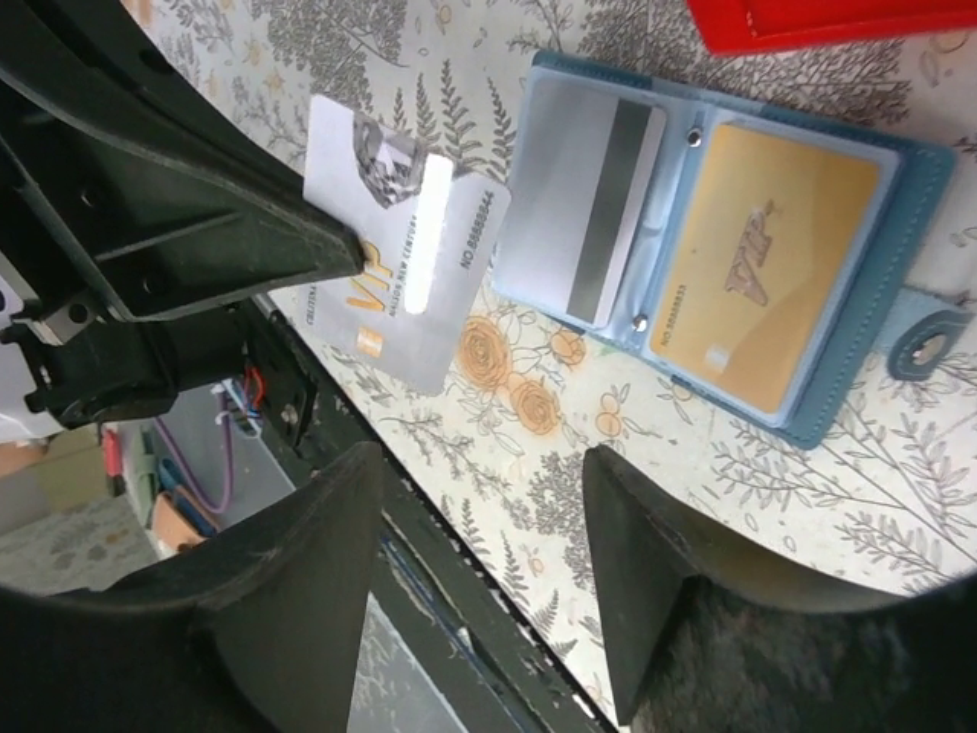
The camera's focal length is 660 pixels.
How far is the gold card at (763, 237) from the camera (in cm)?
21.8
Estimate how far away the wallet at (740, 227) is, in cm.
22.4
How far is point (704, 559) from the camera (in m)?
0.08
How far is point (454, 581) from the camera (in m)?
0.41
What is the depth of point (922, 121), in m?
0.19
